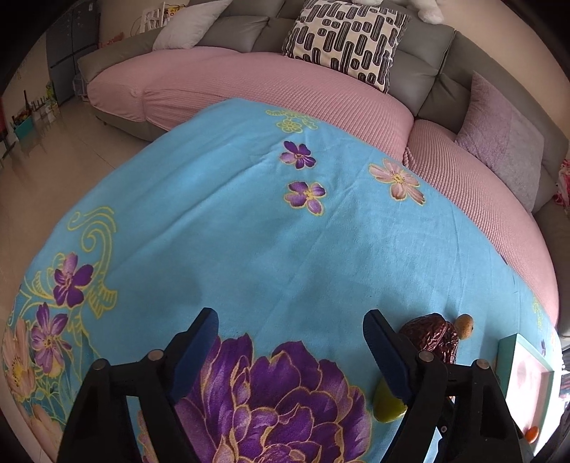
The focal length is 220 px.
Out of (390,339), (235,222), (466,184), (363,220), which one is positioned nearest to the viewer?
(390,339)

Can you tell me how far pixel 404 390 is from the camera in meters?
0.062

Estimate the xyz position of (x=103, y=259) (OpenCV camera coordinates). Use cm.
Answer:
(-14.9, 0.6, 12.9)

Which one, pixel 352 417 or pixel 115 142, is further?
pixel 115 142

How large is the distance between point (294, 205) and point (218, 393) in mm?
163

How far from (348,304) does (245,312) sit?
0.255 ft

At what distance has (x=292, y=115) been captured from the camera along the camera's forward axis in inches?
10.95

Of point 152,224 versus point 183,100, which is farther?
point 183,100

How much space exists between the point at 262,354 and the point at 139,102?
803mm

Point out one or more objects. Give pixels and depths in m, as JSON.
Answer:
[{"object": "date", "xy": [433, 337], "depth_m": 0.130}, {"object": "green fruit", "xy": [387, 406], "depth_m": 0.110}, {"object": "small brown fruit", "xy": [464, 325], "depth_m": 0.156}]

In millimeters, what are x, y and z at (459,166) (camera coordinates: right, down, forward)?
(386, -192, 358)

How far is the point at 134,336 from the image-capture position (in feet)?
0.373

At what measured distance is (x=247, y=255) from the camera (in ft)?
0.537

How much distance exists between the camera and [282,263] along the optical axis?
167mm

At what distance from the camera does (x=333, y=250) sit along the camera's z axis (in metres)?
0.182

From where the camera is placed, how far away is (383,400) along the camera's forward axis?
11.4 centimetres

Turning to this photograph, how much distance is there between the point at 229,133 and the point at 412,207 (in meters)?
0.240

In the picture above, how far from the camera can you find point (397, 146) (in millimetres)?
365
